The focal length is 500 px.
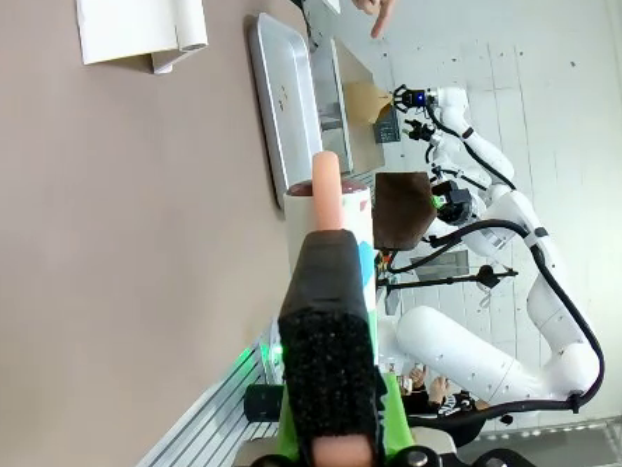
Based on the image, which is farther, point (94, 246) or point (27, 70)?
point (94, 246)

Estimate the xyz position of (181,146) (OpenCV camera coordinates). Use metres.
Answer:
(-0.146, -0.100, 0.557)

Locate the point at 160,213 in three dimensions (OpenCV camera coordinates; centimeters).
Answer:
(-15.3, -2.1, 50.0)

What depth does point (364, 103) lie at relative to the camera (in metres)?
2.31

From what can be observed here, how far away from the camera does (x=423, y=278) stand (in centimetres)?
304.7

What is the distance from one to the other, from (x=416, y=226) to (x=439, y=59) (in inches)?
135.77

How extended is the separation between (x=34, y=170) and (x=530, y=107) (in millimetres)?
4050

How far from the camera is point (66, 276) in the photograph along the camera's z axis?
35.8 cm

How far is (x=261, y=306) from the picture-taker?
735 mm

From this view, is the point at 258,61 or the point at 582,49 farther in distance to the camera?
the point at 582,49

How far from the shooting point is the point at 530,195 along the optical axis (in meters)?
3.86

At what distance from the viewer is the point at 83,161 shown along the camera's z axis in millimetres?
390

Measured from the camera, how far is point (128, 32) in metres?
0.41

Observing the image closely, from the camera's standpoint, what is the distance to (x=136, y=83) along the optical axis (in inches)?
18.74

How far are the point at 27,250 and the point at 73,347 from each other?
0.08 metres

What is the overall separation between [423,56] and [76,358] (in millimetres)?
4132

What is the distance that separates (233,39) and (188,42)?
0.34 m

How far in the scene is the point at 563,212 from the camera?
3.76 metres

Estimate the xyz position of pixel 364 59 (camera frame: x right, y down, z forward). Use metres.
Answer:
(0.456, -1.501, 4.179)

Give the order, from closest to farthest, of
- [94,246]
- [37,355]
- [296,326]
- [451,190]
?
[296,326] → [37,355] → [94,246] → [451,190]

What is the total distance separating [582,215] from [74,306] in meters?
4.10

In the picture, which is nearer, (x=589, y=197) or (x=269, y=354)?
(x=269, y=354)

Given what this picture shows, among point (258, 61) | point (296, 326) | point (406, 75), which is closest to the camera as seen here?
point (296, 326)
